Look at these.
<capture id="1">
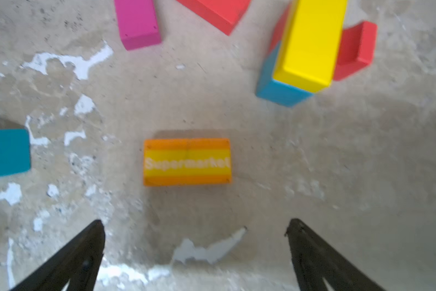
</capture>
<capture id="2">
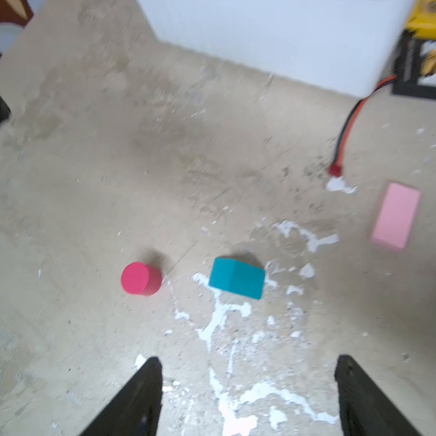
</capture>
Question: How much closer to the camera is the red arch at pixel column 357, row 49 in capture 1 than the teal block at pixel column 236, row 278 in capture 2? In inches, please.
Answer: 5.1

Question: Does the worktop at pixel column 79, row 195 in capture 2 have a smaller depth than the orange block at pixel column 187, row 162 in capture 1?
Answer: No.

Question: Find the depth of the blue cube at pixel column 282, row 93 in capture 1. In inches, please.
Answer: 5.0

